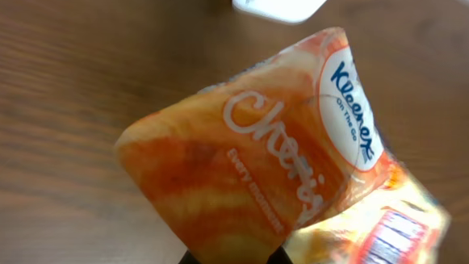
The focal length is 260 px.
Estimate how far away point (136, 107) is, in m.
0.21
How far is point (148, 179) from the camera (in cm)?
6.4
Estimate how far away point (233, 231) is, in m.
0.06
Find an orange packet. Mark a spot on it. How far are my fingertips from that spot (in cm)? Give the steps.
Where the fingertips would meet: pixel (228, 229), depth: about 9.5 cm
Orange packet: pixel (258, 157), depth: about 6.6 cm
Forward = object depth - fingertip depth = 6.6 - 9.5 = -2.9 cm
Right of the fingertips: about 0.8 cm
Down from the fingertips: about -2.9 cm
Total distance = sqrt(forward^2 + right^2 + down^2) = sqrt((-2.9)^2 + 0.8^2 + (-2.9)^2) = 4.2 cm
